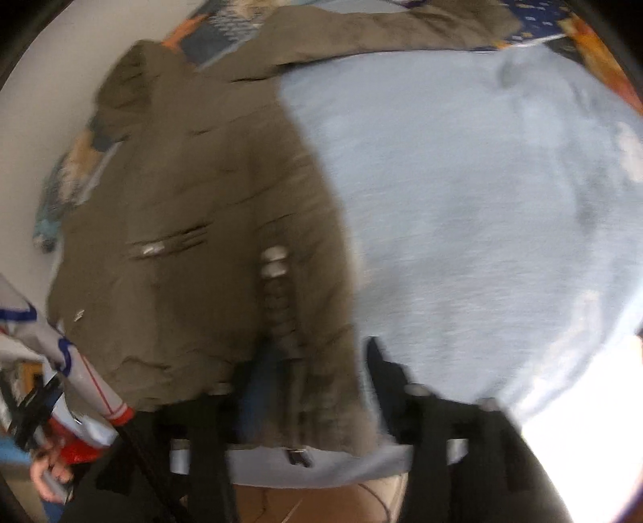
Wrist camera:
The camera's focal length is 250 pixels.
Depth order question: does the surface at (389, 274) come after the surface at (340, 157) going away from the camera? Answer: No
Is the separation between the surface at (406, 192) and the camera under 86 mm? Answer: No
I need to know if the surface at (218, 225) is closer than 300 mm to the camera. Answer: Yes
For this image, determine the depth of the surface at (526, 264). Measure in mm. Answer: 114 mm
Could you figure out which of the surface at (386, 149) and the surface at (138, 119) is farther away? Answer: The surface at (138, 119)
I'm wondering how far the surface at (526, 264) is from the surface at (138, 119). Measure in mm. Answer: 500 mm
